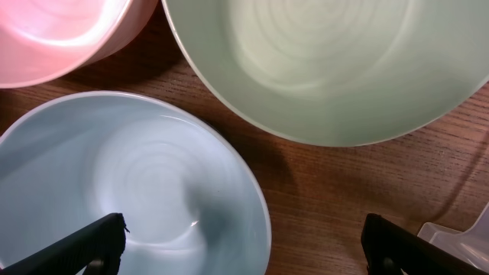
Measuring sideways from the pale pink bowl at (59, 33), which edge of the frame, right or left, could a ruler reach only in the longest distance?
right

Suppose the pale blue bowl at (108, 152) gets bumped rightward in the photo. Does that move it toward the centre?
yes

